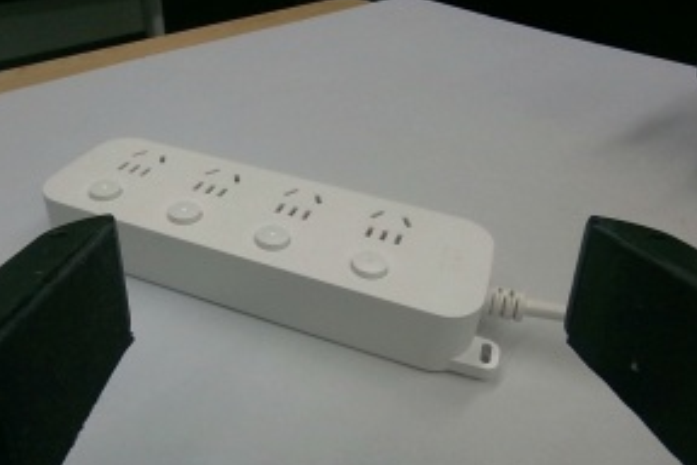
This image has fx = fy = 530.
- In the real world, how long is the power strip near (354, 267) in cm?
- 20.1 cm
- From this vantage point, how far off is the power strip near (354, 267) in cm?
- 20.8 cm
